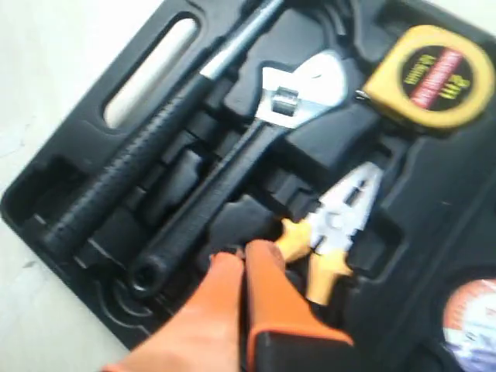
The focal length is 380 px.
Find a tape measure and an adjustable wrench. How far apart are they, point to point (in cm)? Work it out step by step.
Tape measure: at (431, 73), depth ≈ 22.1 cm
Adjustable wrench: at (232, 175), depth ≈ 22.8 cm
Offset in the image plane ≈ 12.8 cm
Depth offset = 22.8 - 22.1 = 0.7 cm
Total distance = √(offset in the image plane² + depth offset²) = √(12.8² + 0.7²) = 12.8 cm
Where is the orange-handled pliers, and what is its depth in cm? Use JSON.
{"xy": [333, 224], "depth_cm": 21.8}
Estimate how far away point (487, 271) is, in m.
0.198
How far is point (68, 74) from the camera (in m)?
0.287
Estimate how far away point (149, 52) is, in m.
0.263
